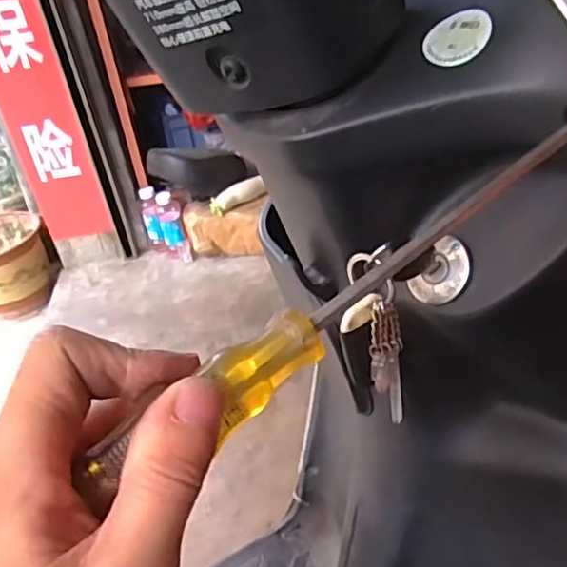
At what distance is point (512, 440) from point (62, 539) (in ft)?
1.202

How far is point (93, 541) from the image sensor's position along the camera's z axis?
6.46 inches

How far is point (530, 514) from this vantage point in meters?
0.456

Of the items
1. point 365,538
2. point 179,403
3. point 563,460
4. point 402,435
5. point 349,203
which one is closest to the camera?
point 179,403

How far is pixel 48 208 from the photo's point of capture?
1.950 meters

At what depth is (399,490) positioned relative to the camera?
514mm

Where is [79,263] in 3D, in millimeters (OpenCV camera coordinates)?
(-642, -62, 2008)

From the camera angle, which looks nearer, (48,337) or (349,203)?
(48,337)

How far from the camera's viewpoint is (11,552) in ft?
0.522

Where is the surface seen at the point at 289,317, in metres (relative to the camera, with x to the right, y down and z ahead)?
(0.002, 0.011, 0.206)

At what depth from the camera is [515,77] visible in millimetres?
252

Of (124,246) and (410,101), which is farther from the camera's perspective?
(124,246)

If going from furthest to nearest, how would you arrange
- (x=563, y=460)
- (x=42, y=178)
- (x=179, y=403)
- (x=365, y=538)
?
(x=42, y=178) → (x=365, y=538) → (x=563, y=460) → (x=179, y=403)

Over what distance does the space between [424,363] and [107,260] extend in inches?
67.58

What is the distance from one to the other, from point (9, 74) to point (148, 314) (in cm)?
72.3

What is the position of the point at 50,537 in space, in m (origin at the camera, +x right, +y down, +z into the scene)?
(-0.061, 0.066, 0.162)

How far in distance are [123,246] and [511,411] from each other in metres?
1.702

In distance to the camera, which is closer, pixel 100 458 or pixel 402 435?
pixel 100 458

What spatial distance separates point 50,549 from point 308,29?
20.8 centimetres

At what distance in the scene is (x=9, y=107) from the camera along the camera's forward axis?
177.3cm

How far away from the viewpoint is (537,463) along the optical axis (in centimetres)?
43.7

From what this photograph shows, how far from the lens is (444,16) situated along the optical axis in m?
0.279

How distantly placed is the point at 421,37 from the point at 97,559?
9.60 inches
